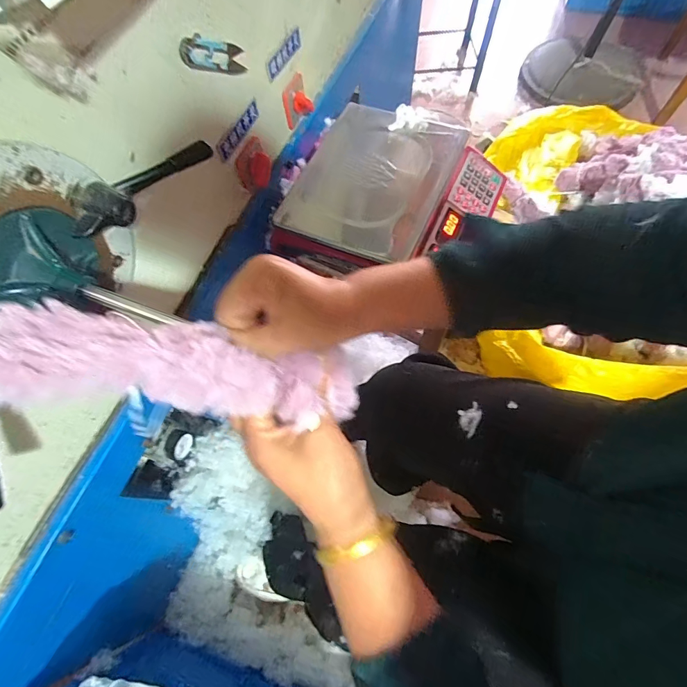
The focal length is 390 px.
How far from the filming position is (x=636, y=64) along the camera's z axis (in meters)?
1.539

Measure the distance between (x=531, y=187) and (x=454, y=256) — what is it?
96.3 centimetres

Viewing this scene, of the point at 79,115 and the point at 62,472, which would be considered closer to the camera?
the point at 79,115

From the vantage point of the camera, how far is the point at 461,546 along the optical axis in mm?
438

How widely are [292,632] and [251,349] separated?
2.558ft

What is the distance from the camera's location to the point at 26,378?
0.656 feet

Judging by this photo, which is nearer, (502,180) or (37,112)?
(37,112)

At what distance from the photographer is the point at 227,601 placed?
2.567ft

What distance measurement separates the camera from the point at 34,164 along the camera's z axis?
293 millimetres

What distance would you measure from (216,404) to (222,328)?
0.053m

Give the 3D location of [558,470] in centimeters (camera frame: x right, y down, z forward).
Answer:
(22.9, 13.5, 41.3)

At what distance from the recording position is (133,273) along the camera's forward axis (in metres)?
0.420

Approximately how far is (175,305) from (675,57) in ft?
6.790

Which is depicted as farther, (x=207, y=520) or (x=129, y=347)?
(x=207, y=520)

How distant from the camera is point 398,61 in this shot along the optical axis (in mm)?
1341

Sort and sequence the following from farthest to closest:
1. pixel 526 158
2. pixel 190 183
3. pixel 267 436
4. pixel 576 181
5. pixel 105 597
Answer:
pixel 526 158
pixel 576 181
pixel 105 597
pixel 190 183
pixel 267 436

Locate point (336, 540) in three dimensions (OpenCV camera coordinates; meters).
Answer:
(-0.004, 0.134, 0.264)

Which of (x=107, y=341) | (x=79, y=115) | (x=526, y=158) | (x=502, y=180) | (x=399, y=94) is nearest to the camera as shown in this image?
(x=107, y=341)

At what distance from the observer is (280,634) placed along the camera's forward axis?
2.545 feet

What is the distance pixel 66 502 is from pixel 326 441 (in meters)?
0.364

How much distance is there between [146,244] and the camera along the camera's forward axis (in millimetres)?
439

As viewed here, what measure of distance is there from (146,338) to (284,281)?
0.314ft

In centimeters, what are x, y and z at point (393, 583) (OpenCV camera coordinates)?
(3.4, 16.1, 25.8)
